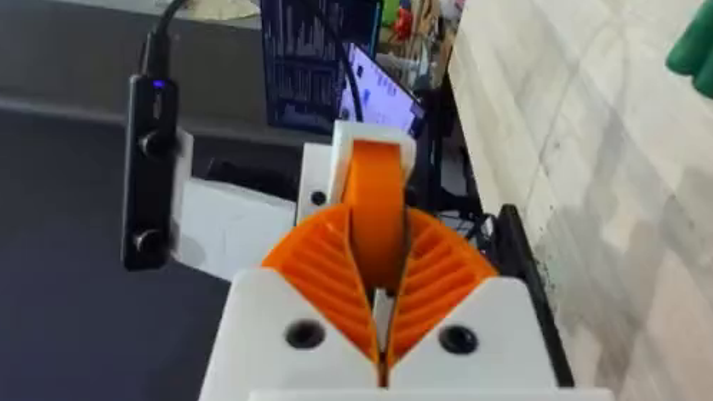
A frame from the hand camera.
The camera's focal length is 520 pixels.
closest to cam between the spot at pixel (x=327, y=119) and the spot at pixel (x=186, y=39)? the spot at pixel (x=327, y=119)
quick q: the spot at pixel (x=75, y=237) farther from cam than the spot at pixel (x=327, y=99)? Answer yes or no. yes
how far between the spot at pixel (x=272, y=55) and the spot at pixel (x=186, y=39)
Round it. 0.9 metres
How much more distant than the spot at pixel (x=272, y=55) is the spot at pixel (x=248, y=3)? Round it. 0.5 metres
